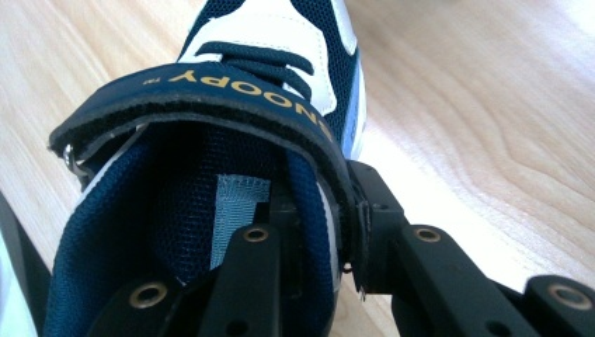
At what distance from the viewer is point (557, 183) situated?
0.512ft

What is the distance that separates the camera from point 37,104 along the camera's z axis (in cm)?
18.5

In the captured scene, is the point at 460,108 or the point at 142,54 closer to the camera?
the point at 460,108

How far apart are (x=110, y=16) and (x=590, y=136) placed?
0.29 meters

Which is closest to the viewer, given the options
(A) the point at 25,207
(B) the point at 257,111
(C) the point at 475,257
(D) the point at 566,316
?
(D) the point at 566,316

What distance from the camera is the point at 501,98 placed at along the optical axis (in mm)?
167

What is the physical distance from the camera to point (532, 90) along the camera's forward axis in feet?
0.55

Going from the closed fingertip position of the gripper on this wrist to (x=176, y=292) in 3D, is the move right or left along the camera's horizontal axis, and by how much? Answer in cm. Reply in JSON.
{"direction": "left", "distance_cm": 3.1}

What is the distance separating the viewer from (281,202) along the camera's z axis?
8.2 centimetres

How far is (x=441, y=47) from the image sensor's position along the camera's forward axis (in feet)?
0.58

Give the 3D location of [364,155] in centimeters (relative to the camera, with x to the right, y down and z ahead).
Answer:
(3.6, -0.7, 16.5)

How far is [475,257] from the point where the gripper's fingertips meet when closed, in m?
0.10

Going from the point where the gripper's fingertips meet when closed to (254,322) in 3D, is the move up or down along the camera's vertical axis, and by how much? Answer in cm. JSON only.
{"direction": "down", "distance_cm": 1.8}

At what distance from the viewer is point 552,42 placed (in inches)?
6.80

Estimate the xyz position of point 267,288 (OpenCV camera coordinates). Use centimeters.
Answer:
(-0.5, 2.2, 5.6)

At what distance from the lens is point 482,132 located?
0.16 m

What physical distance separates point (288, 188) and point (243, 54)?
2.49 inches

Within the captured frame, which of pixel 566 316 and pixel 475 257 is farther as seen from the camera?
pixel 475 257

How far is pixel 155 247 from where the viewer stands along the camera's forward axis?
95mm

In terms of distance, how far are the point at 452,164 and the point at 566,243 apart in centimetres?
6.5

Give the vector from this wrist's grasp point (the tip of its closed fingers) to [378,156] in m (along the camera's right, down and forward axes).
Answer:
(0.035, -0.013, 0.052)

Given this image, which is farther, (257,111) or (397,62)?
(397,62)

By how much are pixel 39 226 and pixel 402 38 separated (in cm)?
23.2

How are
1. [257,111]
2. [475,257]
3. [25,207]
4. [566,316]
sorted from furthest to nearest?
[25,207], [475,257], [257,111], [566,316]

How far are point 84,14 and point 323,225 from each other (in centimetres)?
22.0

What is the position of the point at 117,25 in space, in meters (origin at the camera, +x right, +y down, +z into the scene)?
(-0.115, -0.091, 0.194)

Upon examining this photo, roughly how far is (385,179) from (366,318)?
0.229 feet
